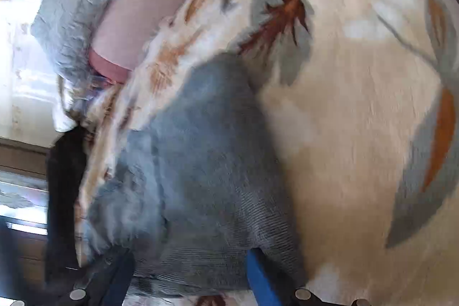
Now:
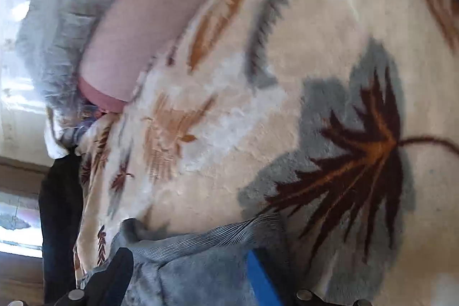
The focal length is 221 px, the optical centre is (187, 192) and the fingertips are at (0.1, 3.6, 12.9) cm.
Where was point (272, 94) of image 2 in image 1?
[235, 9]
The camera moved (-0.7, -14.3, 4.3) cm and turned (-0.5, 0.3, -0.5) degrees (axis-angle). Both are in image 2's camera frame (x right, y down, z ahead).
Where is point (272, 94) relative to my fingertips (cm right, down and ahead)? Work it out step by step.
Match in image 1: (235, 9)
Lens distortion: too large to triangulate
Depth ≈ 14.6 cm
Right of the camera ≈ 6.4 cm
Down from the camera ≈ -7.4 cm
Offset = (right, down, depth) − fingertips = (6.4, -7.4, 14.6) − (0.1, 3.6, 12.9) = (6.3, -11.0, 1.7) cm
If I closed now, would that point be between the fingertips? no
